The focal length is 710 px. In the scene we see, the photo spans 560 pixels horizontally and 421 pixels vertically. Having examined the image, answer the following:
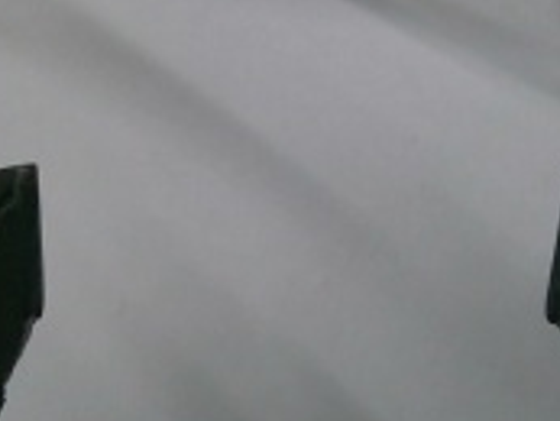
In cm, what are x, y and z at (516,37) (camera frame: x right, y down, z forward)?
(6.6, -4.9, 20.1)

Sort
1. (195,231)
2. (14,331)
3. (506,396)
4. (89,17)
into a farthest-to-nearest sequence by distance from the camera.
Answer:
1. (89,17)
2. (195,231)
3. (506,396)
4. (14,331)

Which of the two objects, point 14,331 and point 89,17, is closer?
point 14,331

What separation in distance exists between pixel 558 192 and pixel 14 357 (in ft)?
0.430

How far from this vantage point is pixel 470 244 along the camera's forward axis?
16.3 cm

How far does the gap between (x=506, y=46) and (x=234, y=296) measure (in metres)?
0.106

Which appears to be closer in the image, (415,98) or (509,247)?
(509,247)

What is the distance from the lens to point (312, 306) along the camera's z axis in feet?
0.515

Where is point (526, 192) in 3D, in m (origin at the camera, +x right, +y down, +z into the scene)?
(0.058, -0.004, 0.170)

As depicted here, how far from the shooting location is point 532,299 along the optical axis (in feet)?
0.508

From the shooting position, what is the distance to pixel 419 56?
0.653 ft

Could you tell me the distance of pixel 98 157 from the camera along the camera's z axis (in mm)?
186

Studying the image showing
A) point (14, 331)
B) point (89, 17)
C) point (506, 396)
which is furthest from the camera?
point (89, 17)

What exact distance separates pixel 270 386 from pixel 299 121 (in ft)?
0.239

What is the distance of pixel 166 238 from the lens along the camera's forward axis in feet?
0.556

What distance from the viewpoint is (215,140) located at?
0.611 feet

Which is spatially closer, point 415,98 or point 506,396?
point 506,396

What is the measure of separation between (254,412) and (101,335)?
3.8 cm

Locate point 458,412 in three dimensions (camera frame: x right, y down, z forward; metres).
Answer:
(0.034, 0.039, 0.142)

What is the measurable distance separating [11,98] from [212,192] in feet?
0.239

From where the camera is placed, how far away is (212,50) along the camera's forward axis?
20.7 cm

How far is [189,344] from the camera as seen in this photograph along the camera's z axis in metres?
0.153

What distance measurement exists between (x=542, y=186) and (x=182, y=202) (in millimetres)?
86
